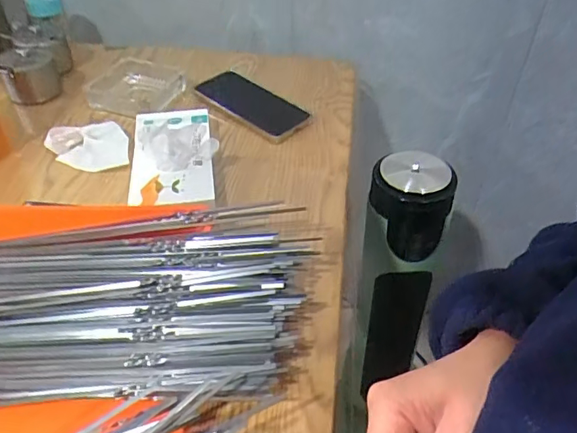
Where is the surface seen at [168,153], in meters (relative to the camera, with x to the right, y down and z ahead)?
(-0.129, -0.068, 0.539)

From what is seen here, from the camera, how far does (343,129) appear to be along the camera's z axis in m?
0.691

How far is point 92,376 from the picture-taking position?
0.375 meters

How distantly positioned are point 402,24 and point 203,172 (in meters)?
0.448

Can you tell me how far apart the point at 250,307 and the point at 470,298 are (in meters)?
0.173

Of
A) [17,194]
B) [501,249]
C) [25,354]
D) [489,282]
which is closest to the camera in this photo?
[489,282]

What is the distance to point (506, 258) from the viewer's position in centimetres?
104.9

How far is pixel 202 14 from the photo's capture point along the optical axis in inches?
27.07

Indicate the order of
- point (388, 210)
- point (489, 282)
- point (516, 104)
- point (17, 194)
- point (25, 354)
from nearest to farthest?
1. point (489, 282)
2. point (25, 354)
3. point (17, 194)
4. point (388, 210)
5. point (516, 104)

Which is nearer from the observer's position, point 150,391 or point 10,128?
point 150,391

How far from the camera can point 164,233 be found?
0.461 metres

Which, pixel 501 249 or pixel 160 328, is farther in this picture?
pixel 501 249

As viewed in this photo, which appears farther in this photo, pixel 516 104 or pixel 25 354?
pixel 516 104

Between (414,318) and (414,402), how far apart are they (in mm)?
944

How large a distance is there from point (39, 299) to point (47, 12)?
1.560 ft

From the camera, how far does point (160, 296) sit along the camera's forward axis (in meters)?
0.419

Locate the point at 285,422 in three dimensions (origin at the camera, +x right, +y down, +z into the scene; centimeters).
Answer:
(-0.2, 15.8, 38.0)

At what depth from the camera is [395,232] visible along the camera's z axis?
2.302 ft

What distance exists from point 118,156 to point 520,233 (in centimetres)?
83.7

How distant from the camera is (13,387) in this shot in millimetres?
370

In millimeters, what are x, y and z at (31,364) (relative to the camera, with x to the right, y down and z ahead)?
(-197, 113, 384)

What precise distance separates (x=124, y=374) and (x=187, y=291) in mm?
81

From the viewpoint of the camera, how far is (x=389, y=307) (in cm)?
116.5
